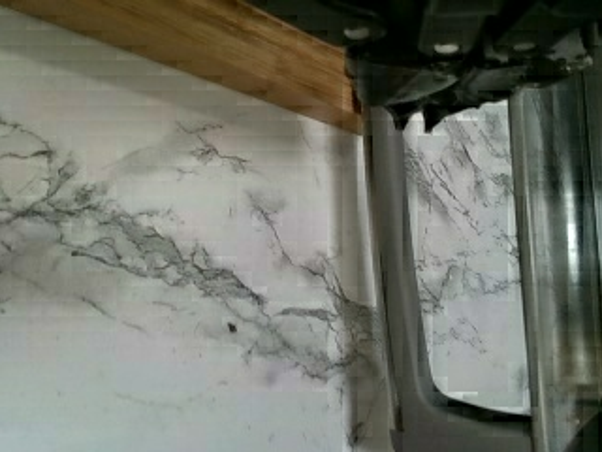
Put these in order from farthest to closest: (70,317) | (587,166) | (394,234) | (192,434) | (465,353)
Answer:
(587,166)
(465,353)
(394,234)
(192,434)
(70,317)

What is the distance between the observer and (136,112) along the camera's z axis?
0.206m

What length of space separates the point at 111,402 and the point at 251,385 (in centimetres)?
5.5

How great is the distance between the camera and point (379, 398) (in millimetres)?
272

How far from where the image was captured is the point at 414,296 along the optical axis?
234mm

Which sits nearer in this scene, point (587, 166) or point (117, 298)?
point (117, 298)

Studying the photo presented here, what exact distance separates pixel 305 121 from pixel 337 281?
0.238 feet

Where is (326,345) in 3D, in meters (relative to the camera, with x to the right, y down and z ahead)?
(0.011, 0.052, 0.254)

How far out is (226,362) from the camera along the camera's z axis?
0.728ft

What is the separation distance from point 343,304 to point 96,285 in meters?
0.111

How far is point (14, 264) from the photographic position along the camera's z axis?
0.179 metres

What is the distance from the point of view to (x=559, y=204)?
36.6cm

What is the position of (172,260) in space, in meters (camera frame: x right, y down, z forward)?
(-0.046, 0.013, 0.211)

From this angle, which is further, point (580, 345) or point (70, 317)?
point (580, 345)

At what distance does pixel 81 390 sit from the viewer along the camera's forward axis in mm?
188

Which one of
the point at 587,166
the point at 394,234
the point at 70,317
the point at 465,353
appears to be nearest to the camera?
the point at 70,317

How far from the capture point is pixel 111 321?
196 mm

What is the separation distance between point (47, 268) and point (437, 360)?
19.9cm

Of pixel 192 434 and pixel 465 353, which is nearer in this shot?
pixel 192 434

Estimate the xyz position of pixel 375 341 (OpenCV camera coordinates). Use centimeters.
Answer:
(3.5, 5.4, 27.3)

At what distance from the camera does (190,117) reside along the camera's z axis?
8.63 inches

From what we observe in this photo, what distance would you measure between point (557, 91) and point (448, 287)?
15.6 cm

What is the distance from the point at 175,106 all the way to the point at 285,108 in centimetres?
5.1
